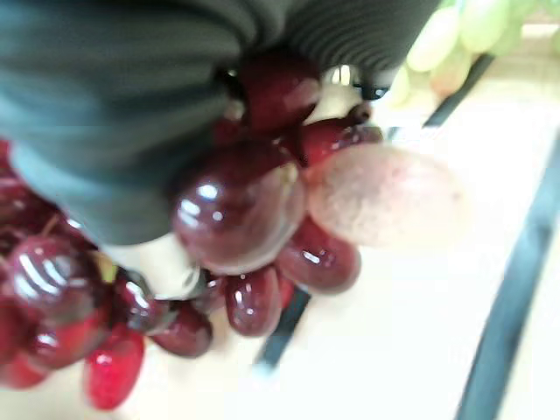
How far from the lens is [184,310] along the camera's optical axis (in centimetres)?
10.5

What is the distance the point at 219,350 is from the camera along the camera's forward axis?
0.155 m

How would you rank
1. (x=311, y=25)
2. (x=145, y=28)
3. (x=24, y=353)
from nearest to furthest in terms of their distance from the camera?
(x=145, y=28) < (x=311, y=25) < (x=24, y=353)

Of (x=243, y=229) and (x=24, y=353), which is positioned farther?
(x=24, y=353)

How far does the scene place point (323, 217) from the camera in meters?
0.091

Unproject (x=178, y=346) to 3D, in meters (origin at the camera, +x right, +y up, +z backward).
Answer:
(-0.035, -0.048, -0.109)

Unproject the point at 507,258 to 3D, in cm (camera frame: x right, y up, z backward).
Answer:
(12.2, -1.8, -14.1)

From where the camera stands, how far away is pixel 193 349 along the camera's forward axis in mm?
111

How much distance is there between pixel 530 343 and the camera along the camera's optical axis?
0.121m

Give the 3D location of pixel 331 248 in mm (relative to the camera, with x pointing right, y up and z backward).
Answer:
(21, -8, -92)

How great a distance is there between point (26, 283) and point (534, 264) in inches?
8.16

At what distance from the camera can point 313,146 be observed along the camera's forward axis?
92 mm

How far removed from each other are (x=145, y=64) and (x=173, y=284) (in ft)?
0.187

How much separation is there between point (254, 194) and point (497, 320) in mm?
139

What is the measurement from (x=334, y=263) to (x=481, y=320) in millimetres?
93

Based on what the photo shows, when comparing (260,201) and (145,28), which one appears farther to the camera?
(260,201)

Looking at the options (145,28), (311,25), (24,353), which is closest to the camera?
(145,28)

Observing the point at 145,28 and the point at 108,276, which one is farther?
the point at 108,276

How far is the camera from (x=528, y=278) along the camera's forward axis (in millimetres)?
133

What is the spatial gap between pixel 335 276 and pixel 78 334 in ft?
0.276

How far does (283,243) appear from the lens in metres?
0.075

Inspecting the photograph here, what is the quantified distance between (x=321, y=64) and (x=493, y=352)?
5.56 inches

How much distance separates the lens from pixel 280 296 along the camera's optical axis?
0.111 metres
